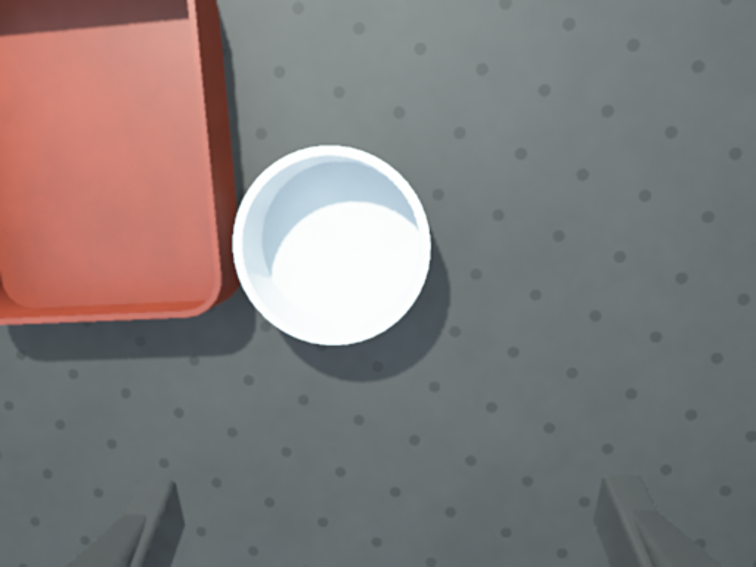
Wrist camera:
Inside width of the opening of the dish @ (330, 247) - 9.7 centimetres
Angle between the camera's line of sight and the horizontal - 80°
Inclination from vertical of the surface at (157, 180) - 90°
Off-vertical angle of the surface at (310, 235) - 90°
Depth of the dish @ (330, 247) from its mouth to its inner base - 3.3 centimetres
